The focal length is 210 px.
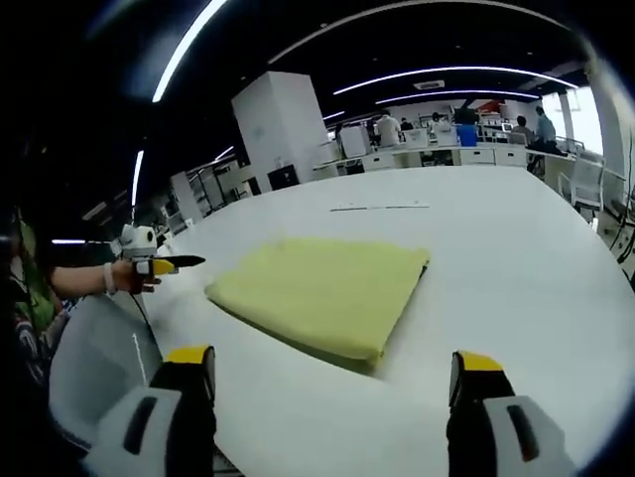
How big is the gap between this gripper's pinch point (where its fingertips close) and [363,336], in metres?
0.070

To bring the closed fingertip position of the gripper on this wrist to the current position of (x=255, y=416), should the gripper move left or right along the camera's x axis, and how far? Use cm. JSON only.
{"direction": "left", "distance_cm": 7.9}

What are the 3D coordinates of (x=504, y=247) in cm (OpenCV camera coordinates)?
(26.7, -0.9, 23.9)

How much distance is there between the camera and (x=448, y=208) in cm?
41.3

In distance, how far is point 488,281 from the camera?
0.200m

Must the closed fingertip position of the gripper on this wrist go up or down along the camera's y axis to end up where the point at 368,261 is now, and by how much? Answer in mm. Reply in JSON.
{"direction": "up", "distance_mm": 43}

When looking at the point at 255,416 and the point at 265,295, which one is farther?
the point at 265,295

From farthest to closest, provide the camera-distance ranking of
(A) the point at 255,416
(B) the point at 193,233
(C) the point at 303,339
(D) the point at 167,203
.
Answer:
(D) the point at 167,203
(B) the point at 193,233
(C) the point at 303,339
(A) the point at 255,416

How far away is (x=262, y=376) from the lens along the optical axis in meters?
0.180

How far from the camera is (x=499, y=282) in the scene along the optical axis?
0.626 ft

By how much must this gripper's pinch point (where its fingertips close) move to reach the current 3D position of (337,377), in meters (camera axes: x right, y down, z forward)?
(-0.005, 0.055, 0.036)

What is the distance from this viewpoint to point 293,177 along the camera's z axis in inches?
109.43

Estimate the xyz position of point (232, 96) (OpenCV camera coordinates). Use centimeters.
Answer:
(-169.7, -272.9, 257.8)

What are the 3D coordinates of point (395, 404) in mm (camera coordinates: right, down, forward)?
(50, 117, 125)

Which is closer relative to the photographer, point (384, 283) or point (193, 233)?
point (384, 283)

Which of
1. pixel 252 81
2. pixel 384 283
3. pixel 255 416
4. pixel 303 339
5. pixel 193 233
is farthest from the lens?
pixel 252 81

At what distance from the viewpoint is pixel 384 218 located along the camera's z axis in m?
0.458

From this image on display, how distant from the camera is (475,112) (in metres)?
3.573

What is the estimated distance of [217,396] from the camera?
0.526 feet

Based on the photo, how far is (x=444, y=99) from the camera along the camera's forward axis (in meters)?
4.323

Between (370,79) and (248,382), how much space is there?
5.448 metres

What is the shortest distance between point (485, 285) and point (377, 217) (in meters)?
0.313

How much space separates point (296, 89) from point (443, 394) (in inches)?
146.27

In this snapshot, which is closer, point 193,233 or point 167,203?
point 193,233

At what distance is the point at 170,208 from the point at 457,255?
259.45 inches

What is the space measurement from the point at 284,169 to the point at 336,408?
2.943 meters

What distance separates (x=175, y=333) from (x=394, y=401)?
1.161 ft
